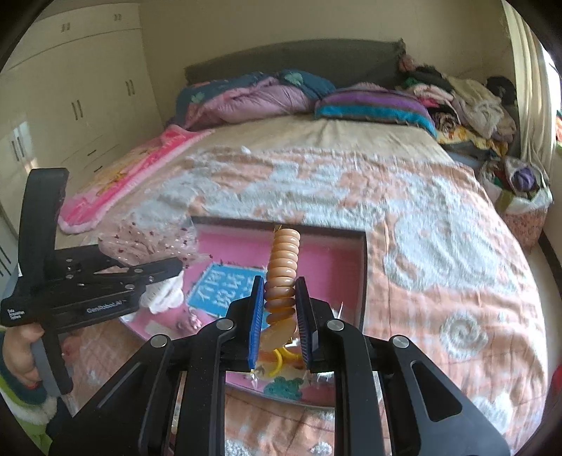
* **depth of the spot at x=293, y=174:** 20 inches
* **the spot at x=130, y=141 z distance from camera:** 78 inches
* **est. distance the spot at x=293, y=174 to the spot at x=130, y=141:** 99 inches
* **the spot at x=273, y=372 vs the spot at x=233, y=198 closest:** The spot at x=273, y=372
